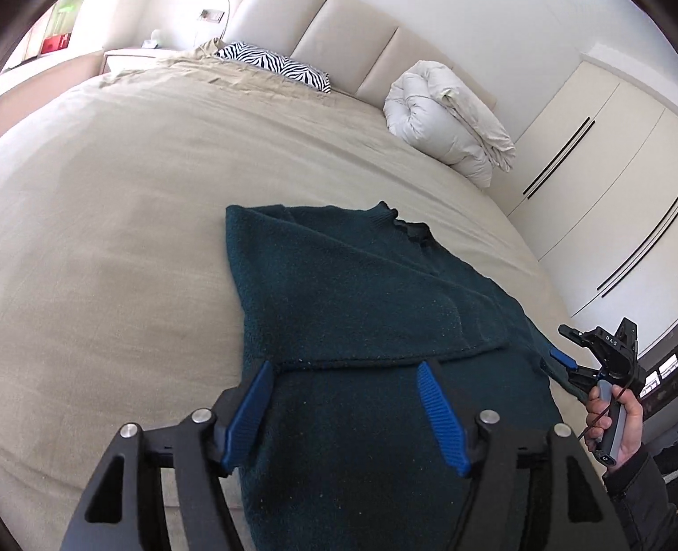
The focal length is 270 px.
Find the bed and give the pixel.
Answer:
[99,204]

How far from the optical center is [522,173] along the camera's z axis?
181.9cm

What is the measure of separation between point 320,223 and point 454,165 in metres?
1.219

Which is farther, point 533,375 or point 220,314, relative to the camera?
point 533,375

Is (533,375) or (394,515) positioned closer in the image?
(394,515)

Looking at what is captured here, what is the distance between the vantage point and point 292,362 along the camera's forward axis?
0.172 metres

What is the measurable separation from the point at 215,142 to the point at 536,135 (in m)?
2.556

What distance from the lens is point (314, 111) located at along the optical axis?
0.779 metres

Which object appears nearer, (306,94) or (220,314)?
(220,314)

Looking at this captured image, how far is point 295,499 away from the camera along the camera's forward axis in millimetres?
111

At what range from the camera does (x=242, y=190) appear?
0.990 feet

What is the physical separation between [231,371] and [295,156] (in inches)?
15.40

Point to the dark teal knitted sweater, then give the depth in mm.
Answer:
(366, 303), 251 mm

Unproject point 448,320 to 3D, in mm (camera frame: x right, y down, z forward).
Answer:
(131, 53, 303)

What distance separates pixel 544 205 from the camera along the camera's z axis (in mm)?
1610

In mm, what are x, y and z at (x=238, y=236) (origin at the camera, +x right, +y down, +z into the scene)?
(-90, -35, 230)

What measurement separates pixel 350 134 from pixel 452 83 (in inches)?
26.79

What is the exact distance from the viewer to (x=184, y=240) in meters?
0.214

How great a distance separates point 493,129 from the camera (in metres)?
1.042
